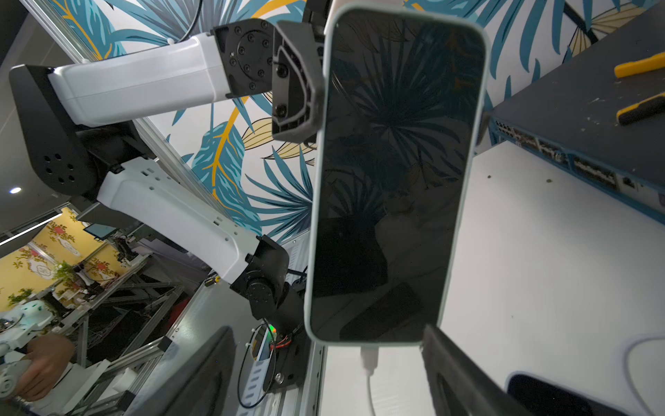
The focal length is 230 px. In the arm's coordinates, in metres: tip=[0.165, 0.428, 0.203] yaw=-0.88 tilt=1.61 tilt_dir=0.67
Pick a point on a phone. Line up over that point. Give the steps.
Phone: at (391, 180)
Where the gripper would land: below the image
Gap right in the image ≈ 0.051 m
Gap up in the image ≈ 0.035 m
Image right, in the arm's axes = (cos(yaw), sin(yaw)) = (cos(-0.88), sin(-0.88)) = (0.637, -0.771)
Image up, in the arm's axes = (-sin(yaw), cos(yaw)) = (0.771, 0.637)
Move = gap right × image right + gap up × image up = 0.051 × (0.637, -0.771) + 0.035 × (0.771, 0.637) = (0.059, -0.017) m
New position = tip + move = (0.165, 0.428) + (0.059, -0.017) = (0.224, 0.411) m
Distance to move = √(0.059² + (-0.017)²) = 0.061 m
Already lined up (within 0.02 m)? 0.061 ≥ 0.02, so no
